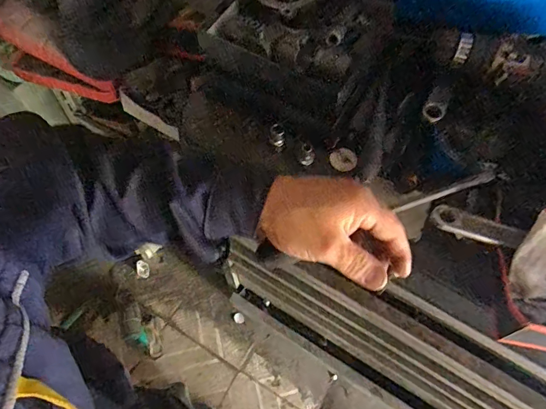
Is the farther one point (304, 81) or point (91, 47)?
point (91, 47)

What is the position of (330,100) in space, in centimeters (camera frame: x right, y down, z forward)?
(7.4, -13.4, 52.5)

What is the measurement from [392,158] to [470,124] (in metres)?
0.096

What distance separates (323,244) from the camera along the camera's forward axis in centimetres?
32.4

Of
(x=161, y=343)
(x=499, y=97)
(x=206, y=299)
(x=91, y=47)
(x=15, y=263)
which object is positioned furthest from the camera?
(x=206, y=299)

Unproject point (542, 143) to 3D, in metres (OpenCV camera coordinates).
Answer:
(0.288, -0.066, 0.433)

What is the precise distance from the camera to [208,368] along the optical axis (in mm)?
1384

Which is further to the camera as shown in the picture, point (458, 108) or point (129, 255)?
point (129, 255)

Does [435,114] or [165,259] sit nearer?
[435,114]

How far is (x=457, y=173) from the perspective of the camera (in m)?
0.483

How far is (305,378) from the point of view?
136.0 centimetres

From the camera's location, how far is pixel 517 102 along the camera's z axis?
1.471ft

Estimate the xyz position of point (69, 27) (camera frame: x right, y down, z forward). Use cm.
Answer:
(-36.7, -32.0, 73.3)

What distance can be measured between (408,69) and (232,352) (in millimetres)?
1170

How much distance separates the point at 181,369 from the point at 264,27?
47.57 inches

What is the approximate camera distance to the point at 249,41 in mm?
507

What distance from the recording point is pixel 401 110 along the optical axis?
514mm

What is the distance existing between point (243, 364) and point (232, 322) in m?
0.148

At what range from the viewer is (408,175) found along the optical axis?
511 mm

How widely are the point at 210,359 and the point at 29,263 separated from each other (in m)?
1.279

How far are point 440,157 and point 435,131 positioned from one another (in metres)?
0.033

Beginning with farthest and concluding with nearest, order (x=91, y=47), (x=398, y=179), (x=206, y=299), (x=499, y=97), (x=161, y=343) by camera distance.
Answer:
(x=206, y=299) → (x=161, y=343) → (x=91, y=47) → (x=398, y=179) → (x=499, y=97)

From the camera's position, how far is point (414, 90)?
501 mm
